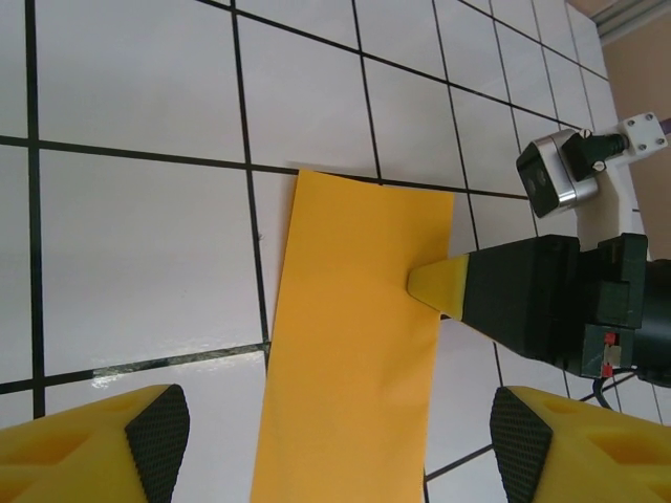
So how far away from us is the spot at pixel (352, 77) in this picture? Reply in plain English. The distance between the lens and the spot at pixel (352, 77) is 29.7 cm.
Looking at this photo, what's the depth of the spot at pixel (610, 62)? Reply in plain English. From where the picture was taken, the spot at pixel (610, 62) is about 68.7 cm away.
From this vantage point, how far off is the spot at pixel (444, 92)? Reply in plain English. In this image, the depth of the spot at pixel (444, 92) is roughly 35.9 cm.
